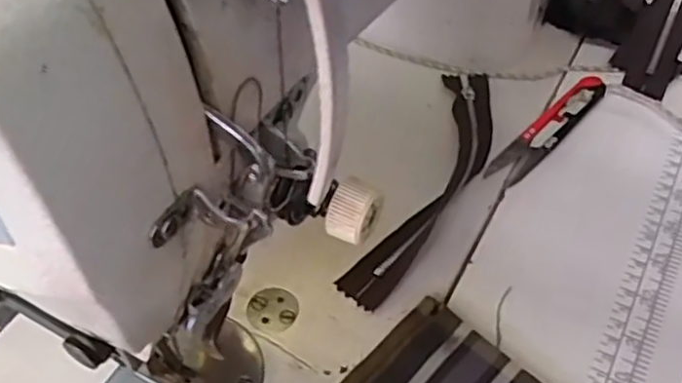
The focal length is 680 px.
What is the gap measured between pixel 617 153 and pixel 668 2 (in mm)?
138

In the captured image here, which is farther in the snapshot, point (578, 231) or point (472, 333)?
point (578, 231)

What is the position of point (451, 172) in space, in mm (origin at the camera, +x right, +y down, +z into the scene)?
(61, -11, 374)

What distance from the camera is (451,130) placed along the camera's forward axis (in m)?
0.393

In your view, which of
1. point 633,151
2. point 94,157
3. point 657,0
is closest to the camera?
point 94,157

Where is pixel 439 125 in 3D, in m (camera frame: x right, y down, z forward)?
(0.059, -0.039, 0.407)

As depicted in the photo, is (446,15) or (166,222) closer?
(166,222)

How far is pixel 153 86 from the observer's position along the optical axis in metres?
0.150

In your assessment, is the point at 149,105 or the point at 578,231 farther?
the point at 578,231

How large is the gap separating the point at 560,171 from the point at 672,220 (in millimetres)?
64

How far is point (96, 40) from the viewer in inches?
5.31

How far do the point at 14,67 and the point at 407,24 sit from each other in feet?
1.132

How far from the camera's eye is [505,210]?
1.225 feet

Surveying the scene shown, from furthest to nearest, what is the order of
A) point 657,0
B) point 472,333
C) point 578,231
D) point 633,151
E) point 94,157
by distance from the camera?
point 657,0 → point 633,151 → point 578,231 → point 472,333 → point 94,157

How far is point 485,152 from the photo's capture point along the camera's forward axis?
15.87 inches

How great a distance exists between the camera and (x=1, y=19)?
0.121 meters

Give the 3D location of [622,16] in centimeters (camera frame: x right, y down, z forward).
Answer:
(18.4, -11.5, 44.9)

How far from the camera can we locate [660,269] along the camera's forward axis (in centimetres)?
34.8

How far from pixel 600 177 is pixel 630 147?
0.104ft

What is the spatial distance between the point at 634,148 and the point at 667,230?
62 mm

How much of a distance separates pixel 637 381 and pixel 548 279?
0.063 m

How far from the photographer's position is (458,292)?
0.336 metres

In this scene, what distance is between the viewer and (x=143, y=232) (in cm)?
16.6
